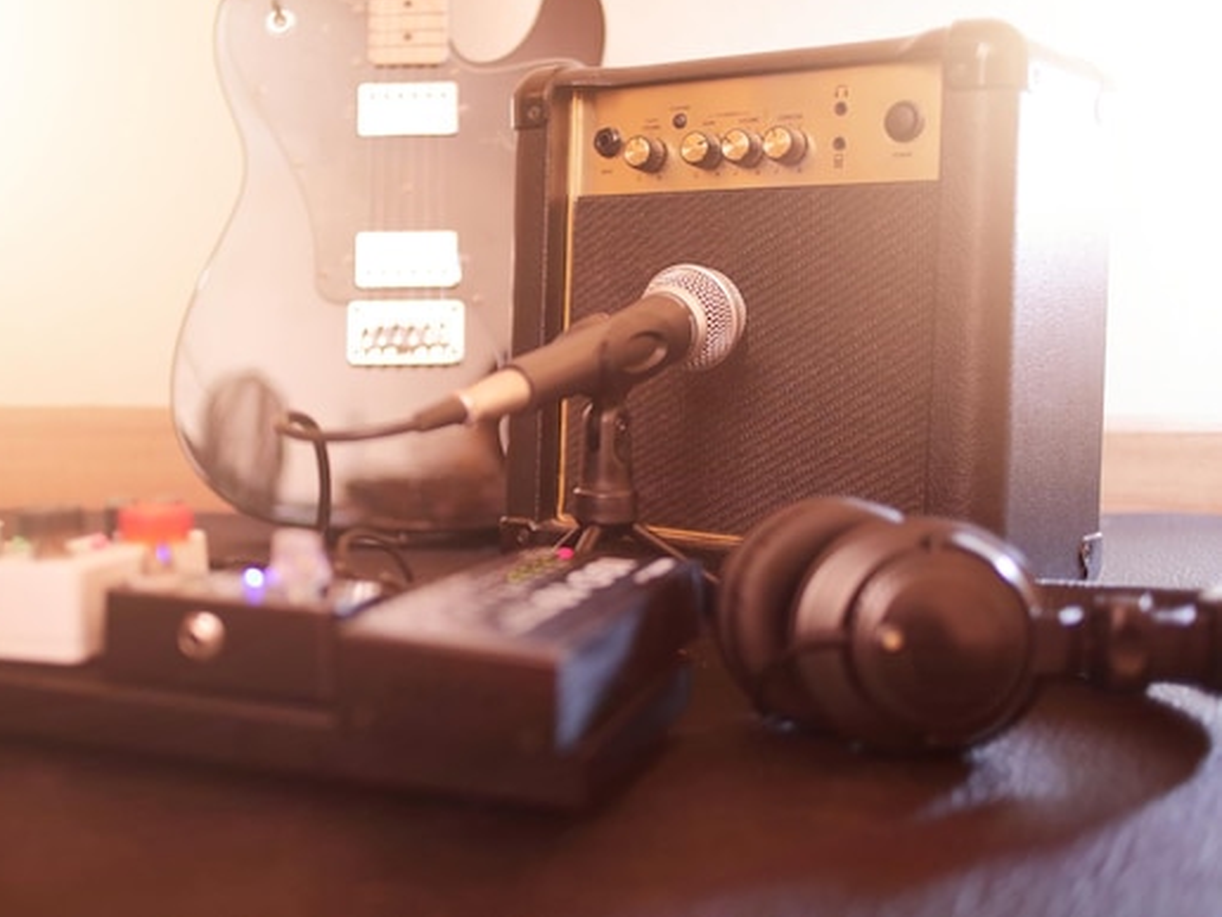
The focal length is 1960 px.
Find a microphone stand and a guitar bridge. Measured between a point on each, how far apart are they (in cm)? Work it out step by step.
Microphone stand: pixel (609, 482), depth ≈ 98.9 cm
Guitar bridge: pixel (403, 332), depth ≈ 134.2 cm
Gap in the image plane ≈ 14.9 cm
Depth gap = 134.2 − 98.9 = 35.3 cm
Straight-line distance = √(gap in the image plane² + depth gap²) = √(14.9² + 35.3²) = 38.3 cm
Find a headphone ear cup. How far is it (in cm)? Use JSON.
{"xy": [917, 636], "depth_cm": 74.9}
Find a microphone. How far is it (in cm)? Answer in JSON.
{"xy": [609, 349], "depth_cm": 95.1}
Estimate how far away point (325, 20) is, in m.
1.40
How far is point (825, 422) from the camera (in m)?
1.03
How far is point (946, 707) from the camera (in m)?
0.76
